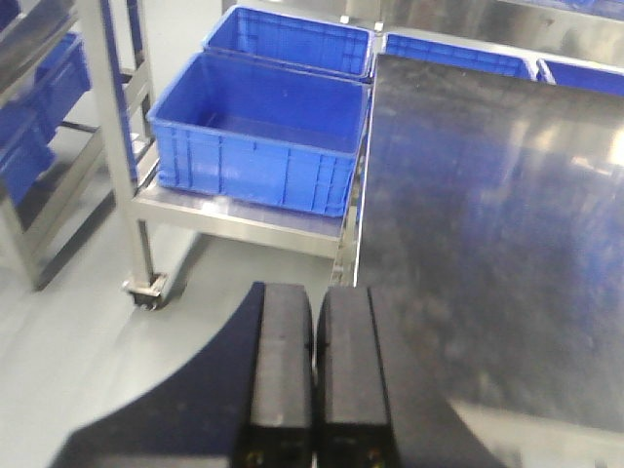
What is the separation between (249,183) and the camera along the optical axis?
1000 mm

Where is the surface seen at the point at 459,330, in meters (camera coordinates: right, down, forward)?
(0.117, 0.085, 0.351)

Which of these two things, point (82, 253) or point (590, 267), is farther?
point (82, 253)

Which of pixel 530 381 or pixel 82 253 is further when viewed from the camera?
pixel 82 253

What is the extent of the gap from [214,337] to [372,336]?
0.103ft

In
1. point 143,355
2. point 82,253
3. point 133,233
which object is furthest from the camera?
point 82,253

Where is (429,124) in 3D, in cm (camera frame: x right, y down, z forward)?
(15.5, -10.4, 57.3)

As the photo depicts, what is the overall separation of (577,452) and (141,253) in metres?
0.967

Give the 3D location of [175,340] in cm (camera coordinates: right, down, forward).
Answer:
(-30.3, 32.1, 121.1)

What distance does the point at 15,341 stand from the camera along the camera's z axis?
1.164 metres

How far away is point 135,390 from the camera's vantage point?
1.095 metres

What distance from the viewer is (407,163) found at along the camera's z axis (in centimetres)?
50.7

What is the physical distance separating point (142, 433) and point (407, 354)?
0.049 meters

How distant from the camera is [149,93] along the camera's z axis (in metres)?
1.729

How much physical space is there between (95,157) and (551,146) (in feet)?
4.301

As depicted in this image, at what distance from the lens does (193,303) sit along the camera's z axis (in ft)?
4.267

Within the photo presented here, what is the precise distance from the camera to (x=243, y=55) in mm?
1188

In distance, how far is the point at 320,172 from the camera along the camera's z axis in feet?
3.115

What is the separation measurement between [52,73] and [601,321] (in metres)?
1.421

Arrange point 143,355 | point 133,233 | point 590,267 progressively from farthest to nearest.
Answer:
point 143,355, point 133,233, point 590,267

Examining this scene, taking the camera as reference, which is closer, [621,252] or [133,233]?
[621,252]

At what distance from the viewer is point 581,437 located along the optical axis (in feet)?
0.991

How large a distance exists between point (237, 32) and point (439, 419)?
1478 mm
